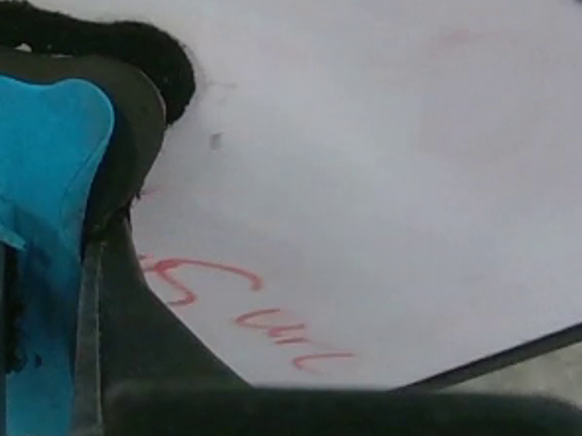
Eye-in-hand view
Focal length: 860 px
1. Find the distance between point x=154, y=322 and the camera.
~9.5 cm
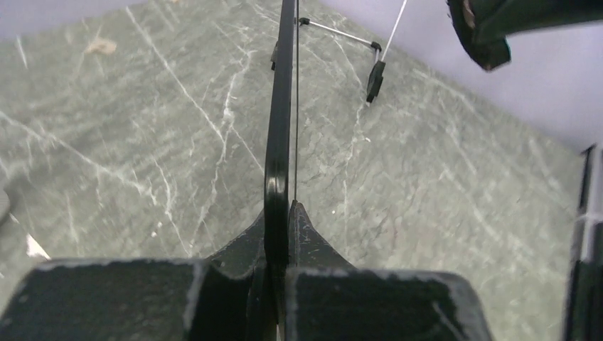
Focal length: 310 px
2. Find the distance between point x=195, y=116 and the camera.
~37.7 cm
